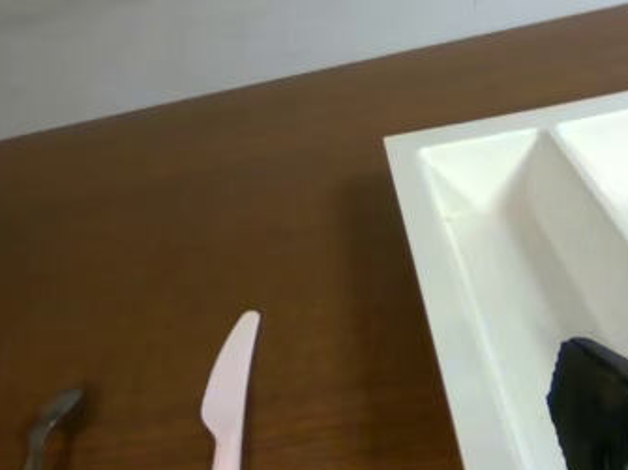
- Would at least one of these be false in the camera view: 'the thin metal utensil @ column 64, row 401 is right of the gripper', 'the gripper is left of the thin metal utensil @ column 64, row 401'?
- yes
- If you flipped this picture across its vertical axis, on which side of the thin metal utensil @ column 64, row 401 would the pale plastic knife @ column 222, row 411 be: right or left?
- left
